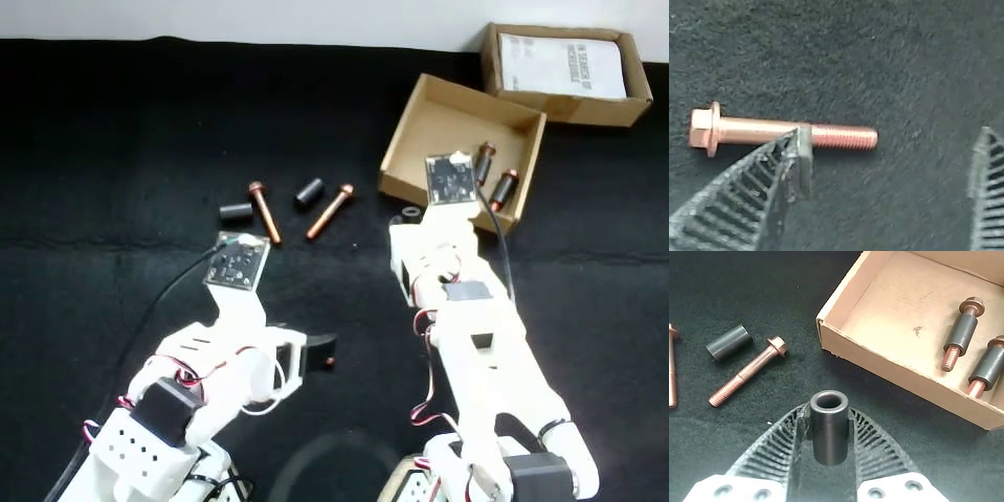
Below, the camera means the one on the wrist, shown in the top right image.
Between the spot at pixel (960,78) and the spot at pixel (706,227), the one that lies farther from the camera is the spot at pixel (960,78).
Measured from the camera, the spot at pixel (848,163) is 7.9 inches away.
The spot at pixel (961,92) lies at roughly 8.7 inches from the camera.
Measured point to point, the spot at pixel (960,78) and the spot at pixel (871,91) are 1.8 inches apart.
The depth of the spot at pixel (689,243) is 3.6 inches.
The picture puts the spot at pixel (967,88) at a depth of 8.7 inches.
